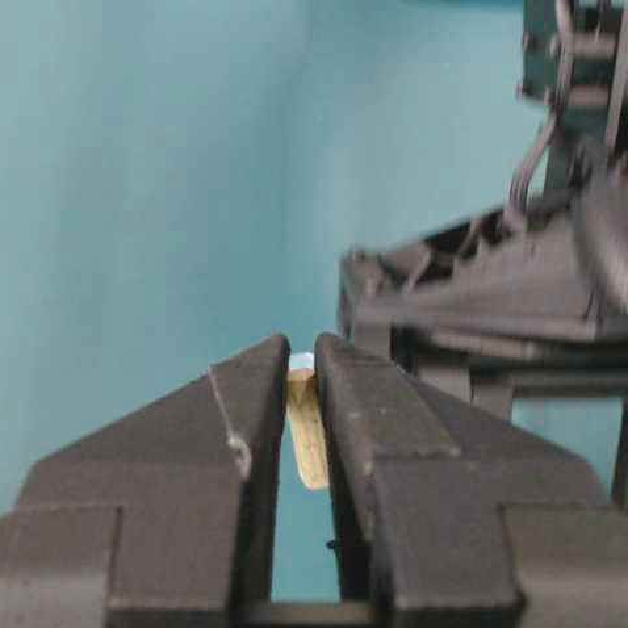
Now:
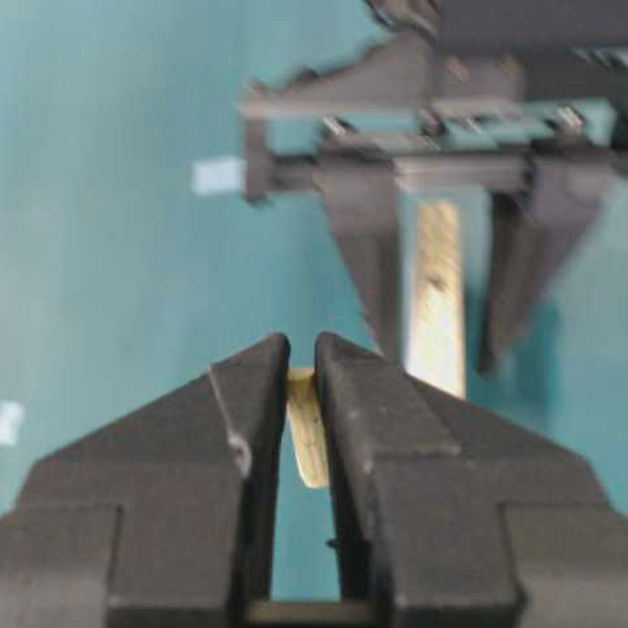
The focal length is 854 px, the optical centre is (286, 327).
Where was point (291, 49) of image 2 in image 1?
[386, 221]
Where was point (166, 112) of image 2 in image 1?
[250, 289]
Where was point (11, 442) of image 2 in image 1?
out of view
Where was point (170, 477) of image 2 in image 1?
on the gripper
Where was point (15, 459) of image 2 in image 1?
out of view
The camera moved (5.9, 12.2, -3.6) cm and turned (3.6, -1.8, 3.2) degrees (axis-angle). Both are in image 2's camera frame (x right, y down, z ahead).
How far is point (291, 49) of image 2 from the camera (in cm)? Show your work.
Match in image 1: (386, 221)
Lens distortion: small
With the camera's turn undone = (386, 221) rotated by (-3.6, 1.8, -3.2) degrees = (408, 269)
Shift in y = 269 - 49 = 220 px
Pixels from centre = 269 - 327 = -58 px
Depth = (focal length * move down - pixels from centre * move ahead) / shift = (854 * 12.2 - (-58) * (-3.6)) / 220 = (10418.8 - 208.8) / 220 = 10210 / 220 = 46.4 cm
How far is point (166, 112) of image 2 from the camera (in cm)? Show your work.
Match in image 1: (250, 289)
Lens distortion: small
With the camera's turn undone = (250, 289) rotated by (-3.6, 1.8, -3.2) degrees = (276, 344)
Shift in y = 344 - 112 = 232 px
Pixels from centre = 344 - 327 = 17 px
Depth = (focal length * move down - pixels from centre * move ahead) / shift = (854 * 12.2 - 17 * (-3.6)) / 232 = (10418.8 - (-61.2)) / 232 = 10480 / 232 = 45.2 cm
